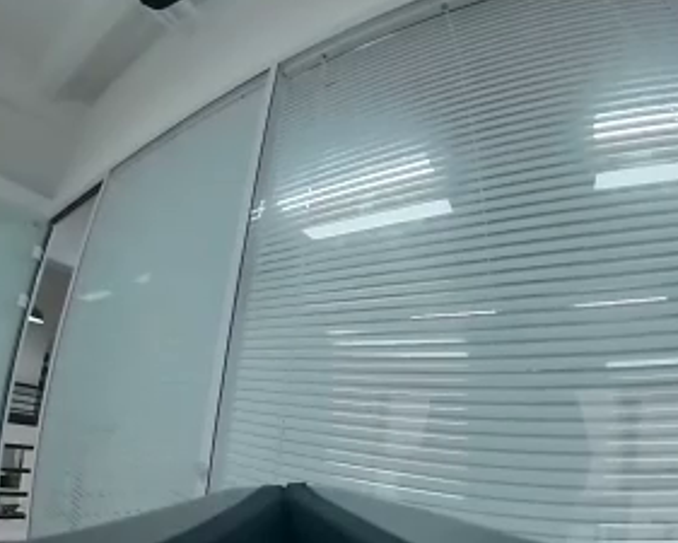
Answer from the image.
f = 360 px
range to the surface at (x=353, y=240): 73.4 cm
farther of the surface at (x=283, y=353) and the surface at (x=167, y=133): the surface at (x=167, y=133)
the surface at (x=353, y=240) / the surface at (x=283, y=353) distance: 26.7 cm
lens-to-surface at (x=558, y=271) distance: 53.0 cm
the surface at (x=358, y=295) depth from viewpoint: 68.1 cm
